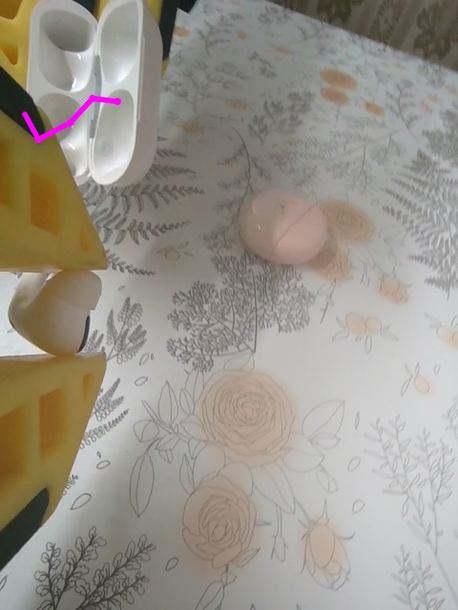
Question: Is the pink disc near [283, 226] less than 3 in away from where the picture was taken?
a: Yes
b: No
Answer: b

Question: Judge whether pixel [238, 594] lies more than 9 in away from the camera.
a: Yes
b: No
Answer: b

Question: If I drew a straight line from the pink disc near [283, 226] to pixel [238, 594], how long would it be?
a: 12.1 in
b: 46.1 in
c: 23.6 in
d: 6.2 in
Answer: d

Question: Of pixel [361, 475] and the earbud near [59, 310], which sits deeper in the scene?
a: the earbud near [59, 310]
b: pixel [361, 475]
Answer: b

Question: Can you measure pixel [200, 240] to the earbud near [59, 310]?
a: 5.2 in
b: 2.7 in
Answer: a

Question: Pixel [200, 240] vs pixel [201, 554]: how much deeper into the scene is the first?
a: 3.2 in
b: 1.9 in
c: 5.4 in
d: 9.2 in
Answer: a

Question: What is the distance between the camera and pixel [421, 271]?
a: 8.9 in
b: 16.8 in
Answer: a

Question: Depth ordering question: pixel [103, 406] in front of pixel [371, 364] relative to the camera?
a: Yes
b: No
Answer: a

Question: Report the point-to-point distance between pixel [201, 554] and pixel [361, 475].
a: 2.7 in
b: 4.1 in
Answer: a

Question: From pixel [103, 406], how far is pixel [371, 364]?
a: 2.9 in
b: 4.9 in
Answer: b

